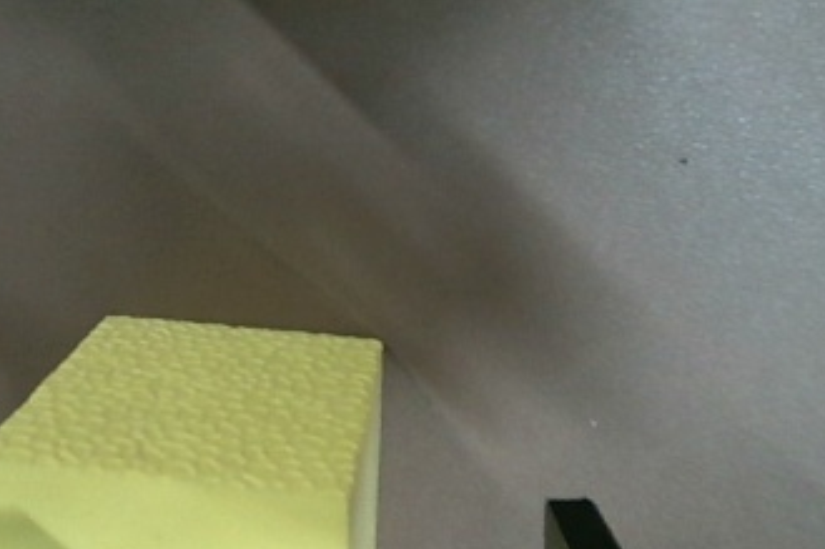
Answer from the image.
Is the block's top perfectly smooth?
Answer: No, its top is bumpy.
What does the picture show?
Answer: A yellow block with a bumpy top sits at the lower left on a plain grey surface with soft shadows, and a small black object pokes in at the bottom edge.
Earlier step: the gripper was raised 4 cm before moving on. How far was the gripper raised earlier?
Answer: It was raised 4 cm.
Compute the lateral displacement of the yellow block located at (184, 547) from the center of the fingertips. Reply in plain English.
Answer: Roughly 0.01 m to the left.
